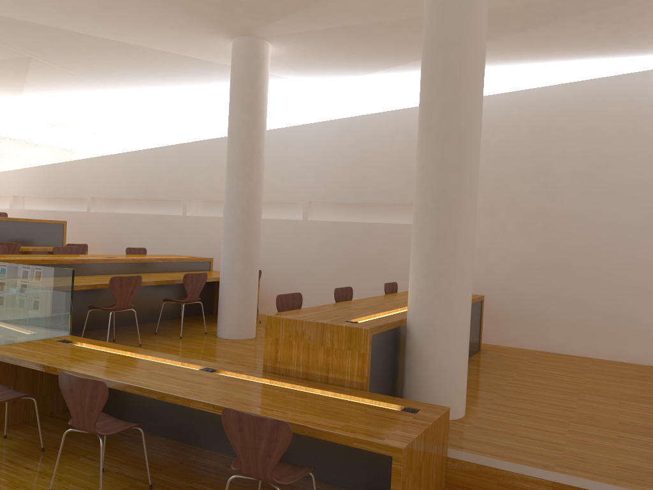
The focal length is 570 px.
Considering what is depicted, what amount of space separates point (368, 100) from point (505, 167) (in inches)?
81.8

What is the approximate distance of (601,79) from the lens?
20.2ft

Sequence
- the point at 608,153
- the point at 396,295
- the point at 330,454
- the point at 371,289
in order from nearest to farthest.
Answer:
1. the point at 330,454
2. the point at 396,295
3. the point at 608,153
4. the point at 371,289

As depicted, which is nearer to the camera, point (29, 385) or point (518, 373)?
point (29, 385)

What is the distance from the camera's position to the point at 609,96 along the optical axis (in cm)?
613

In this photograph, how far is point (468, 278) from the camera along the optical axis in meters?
3.74

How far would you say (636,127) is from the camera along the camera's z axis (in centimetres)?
600

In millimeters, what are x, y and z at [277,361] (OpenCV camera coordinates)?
(-327, 771, 3746)

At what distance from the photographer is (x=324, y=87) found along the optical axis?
7841 millimetres

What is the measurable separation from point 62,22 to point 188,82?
2048mm

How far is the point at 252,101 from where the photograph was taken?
609cm

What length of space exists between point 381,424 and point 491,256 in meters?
4.28

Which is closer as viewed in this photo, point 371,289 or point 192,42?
point 192,42

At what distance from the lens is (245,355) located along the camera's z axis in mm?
5318

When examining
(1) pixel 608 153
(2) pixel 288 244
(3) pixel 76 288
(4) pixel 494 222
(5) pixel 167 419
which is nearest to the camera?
(5) pixel 167 419

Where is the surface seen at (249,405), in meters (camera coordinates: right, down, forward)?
(-0.41, 0.85, 3.01)

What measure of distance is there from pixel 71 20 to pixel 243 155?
2.46m

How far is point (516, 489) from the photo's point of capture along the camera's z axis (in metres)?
3.01

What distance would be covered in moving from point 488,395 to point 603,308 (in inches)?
99.8

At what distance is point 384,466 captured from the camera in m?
3.32

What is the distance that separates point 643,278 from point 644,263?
15cm

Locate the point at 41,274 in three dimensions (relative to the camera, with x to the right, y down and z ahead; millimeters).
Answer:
(-2424, 247, 4814)

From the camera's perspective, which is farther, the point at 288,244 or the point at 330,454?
the point at 288,244
